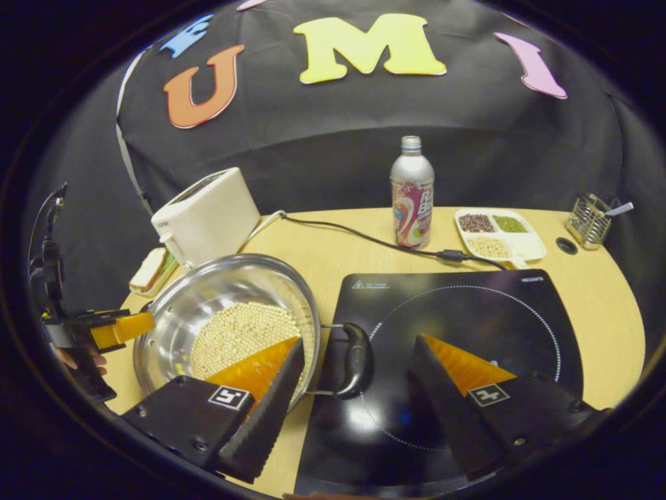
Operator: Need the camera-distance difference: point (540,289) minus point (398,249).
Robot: -7.6 inches
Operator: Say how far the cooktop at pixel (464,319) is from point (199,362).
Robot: 12.9 inches
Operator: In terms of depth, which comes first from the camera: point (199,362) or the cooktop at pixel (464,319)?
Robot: the cooktop at pixel (464,319)
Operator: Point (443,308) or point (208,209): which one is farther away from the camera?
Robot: point (208,209)
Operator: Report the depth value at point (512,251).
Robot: 11.0 inches
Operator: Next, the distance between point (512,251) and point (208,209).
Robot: 21.2 inches
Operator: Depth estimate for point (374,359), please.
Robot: 7.1 inches
